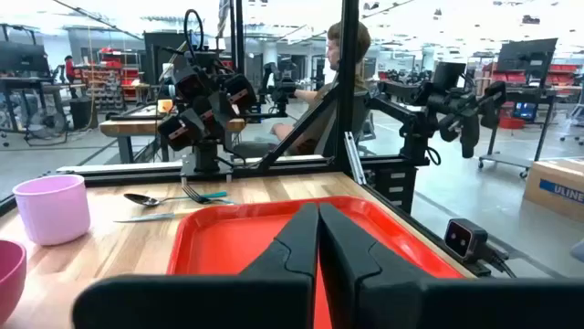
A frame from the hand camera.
(1) Estimate how far from the lens the spot at pixel (x=292, y=147) is. (Unit: centimetres) Round it.
Solution: 89 centimeters
(2) What's the z-distance of the spot at pixel (x=21, y=127) from the camera in centimetres? Round it.
Solution: 452 centimeters
(3) How far is the spot at pixel (x=36, y=246) from me, looking through this camera in centimetres? Round it.
Solution: 45 centimeters
